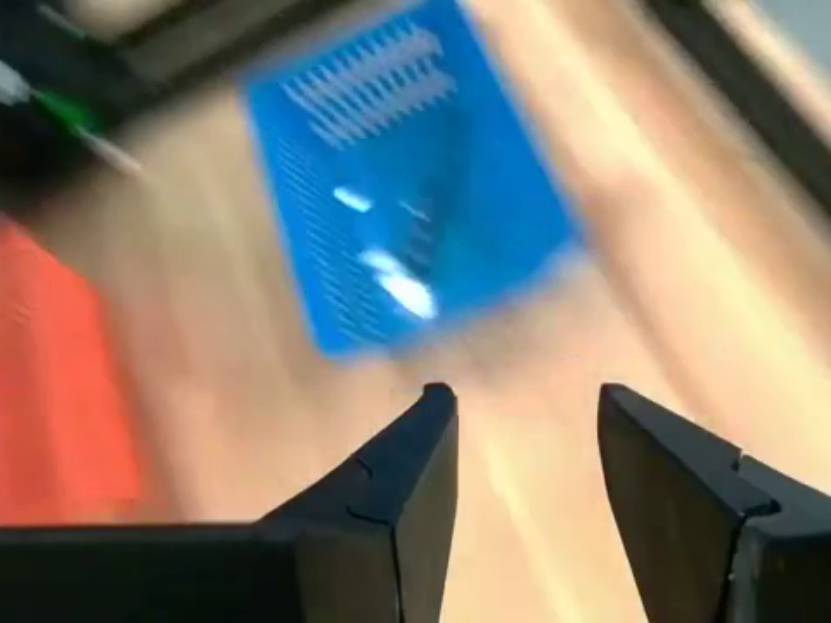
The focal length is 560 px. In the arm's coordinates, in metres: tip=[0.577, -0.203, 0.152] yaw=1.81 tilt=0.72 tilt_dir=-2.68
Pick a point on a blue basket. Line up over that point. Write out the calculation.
Blue basket: at (428, 225)
Going straight down, the gripper lands at: (570, 463)
Offset right in the image ~ -0.066 m
Offset up in the image ~ 0.119 m
Image right, in the arm's axes = (cos(yaw), sin(yaw)) = (cos(1.81), sin(1.81)) = (-0.237, 0.972)
Image up, in the arm's axes = (-sin(yaw), cos(yaw)) = (-0.972, -0.237)
Move = offset right * image right + offset up * image up = -0.066 * (-0.237, 0.972) + 0.119 * (-0.972, -0.237) = (-0.100, -0.092) m
Target = tip + move = (0.577, -0.203) + (-0.100, -0.092) = (0.477, -0.295) m
Distance to move = sqrt((-0.100)**2 + (-0.092)**2) = 0.136 m
Lined up already (within 0.02 m)? 0.136 >= 0.02, so no
